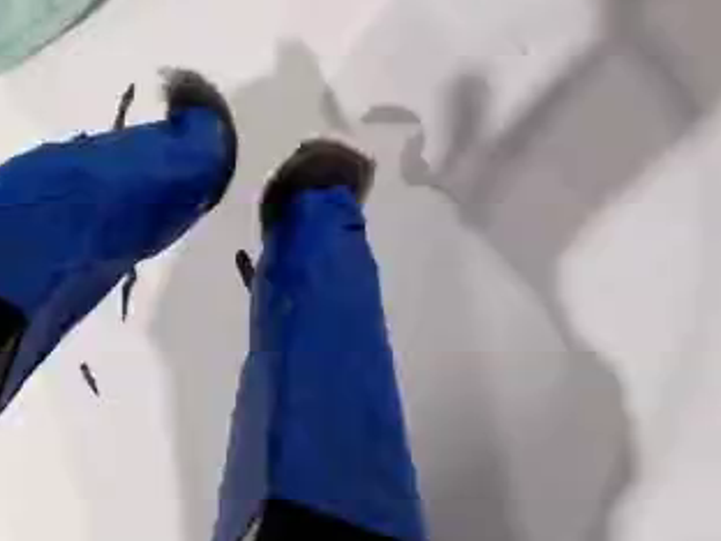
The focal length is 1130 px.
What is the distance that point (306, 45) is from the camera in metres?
0.175

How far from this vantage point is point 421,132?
0.557ft

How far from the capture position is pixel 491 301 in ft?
0.561

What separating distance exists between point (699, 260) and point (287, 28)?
70 millimetres

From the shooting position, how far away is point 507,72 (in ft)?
0.534

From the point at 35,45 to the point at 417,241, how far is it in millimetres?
78

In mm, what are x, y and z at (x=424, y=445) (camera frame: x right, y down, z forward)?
(10, 28, 180)

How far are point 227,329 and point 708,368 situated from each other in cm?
7.6

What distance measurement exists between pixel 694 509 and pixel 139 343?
0.095 meters

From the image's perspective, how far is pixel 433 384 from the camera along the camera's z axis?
17.7 centimetres

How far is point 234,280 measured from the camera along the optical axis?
0.187 m

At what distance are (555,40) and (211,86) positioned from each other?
0.184 ft

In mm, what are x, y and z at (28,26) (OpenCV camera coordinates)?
(-59, -43, 197)

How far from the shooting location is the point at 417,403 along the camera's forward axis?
0.586ft

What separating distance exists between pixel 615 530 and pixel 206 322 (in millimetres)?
73

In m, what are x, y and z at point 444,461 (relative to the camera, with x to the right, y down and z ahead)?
(0.013, 0.030, 0.179)

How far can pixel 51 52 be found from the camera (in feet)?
0.643

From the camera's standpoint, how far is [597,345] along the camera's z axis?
0.545 feet
